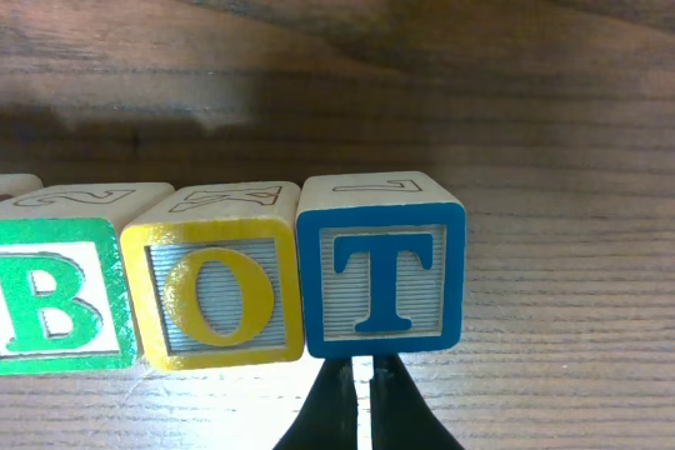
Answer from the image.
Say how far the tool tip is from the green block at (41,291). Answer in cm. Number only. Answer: 6.3
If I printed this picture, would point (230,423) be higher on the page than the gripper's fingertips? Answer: no
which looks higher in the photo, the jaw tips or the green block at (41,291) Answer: the green block at (41,291)
